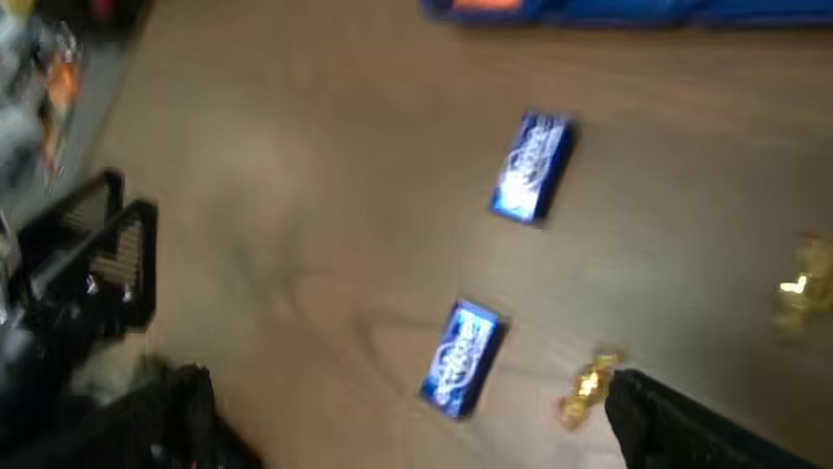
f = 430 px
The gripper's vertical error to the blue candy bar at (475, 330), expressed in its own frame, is 12.5 centimetres down.
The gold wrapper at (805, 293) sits 25.0 centimetres from the gripper's fingertips.
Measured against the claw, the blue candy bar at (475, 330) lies right.
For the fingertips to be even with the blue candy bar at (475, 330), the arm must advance 16.2 centimetres.
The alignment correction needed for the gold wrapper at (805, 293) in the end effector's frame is 21.1 centimetres right and 6.2 centimetres down.
